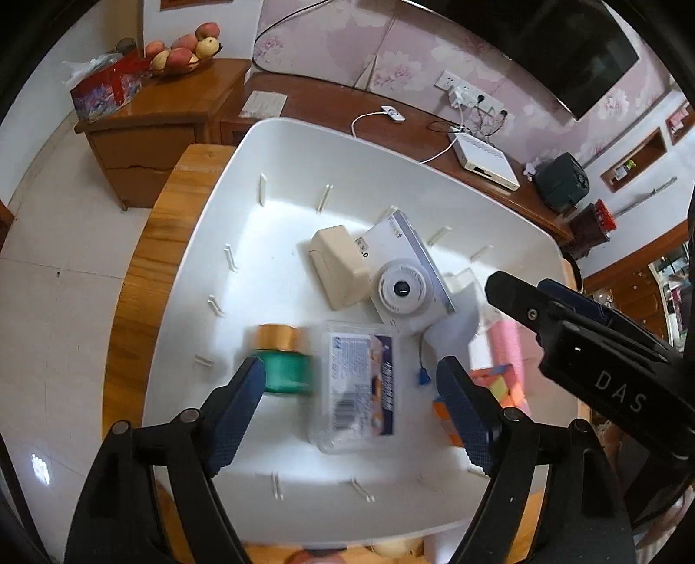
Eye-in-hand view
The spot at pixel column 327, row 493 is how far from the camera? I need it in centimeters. 14.1 centimeters
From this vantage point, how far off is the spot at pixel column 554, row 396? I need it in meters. 0.182 meters
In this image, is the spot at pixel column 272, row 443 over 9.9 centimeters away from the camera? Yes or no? yes
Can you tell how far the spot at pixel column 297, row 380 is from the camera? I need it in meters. 0.147 meters
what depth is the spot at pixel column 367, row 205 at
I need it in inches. 8.8 inches
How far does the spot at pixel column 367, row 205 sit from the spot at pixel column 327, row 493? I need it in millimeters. 227 millimeters
